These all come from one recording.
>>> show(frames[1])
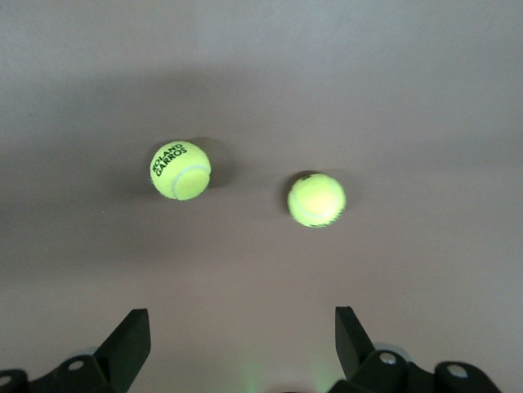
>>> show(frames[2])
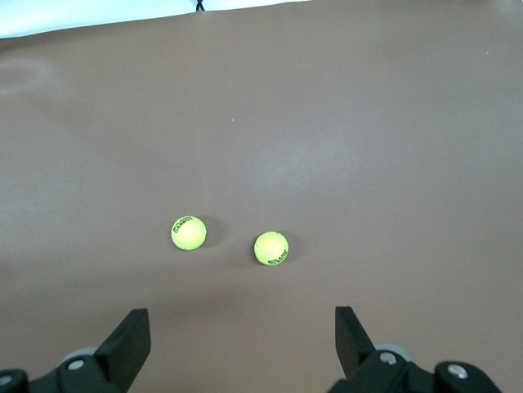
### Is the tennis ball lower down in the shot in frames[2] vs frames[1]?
yes

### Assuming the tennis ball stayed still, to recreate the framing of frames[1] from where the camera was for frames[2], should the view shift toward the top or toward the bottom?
toward the bottom

